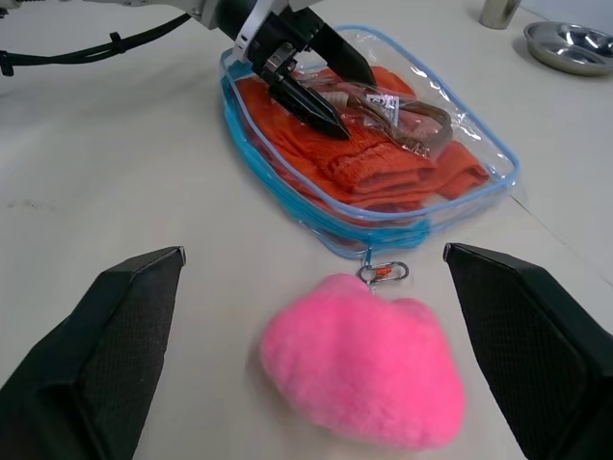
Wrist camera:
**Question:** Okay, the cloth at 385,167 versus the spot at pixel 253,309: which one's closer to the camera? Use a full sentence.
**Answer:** Of the spot at pixel 253,309 and the cloth at 385,167, the one nearer the lens is the spot at pixel 253,309.

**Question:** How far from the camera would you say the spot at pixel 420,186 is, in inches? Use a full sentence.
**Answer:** Measured from the camera, the spot at pixel 420,186 is 10.9in away.

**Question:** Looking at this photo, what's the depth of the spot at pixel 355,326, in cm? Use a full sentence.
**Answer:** Along the camera's viewing axis, the spot at pixel 355,326 is 16.4cm out.

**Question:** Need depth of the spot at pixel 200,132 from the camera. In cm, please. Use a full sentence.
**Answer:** From the lens, the spot at pixel 200,132 is about 31.7cm away.

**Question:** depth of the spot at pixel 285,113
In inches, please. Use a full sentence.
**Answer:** In this image, the depth of the spot at pixel 285,113 is roughly 11.7in.

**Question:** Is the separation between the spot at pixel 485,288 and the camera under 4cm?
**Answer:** no

